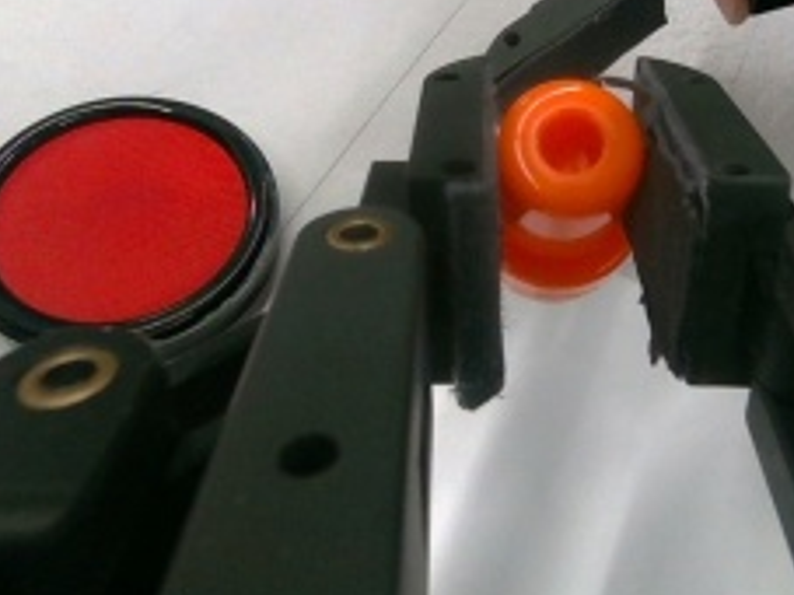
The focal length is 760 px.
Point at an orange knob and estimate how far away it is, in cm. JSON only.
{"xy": [568, 127], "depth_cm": 10.6}
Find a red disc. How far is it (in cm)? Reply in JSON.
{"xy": [117, 222], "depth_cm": 17.3}
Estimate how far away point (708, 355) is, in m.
0.090
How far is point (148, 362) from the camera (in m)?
0.063
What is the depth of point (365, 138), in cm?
21.3
